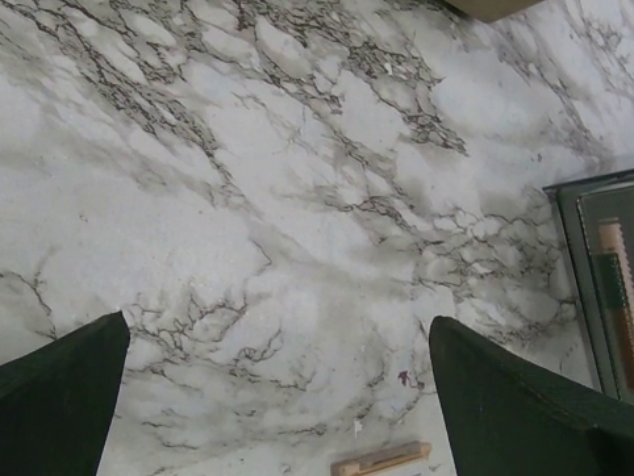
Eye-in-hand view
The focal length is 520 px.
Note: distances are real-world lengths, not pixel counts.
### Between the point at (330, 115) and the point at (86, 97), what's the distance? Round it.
roughly 14cm

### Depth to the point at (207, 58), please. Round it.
roughly 26cm

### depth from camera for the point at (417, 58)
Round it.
roughly 36cm

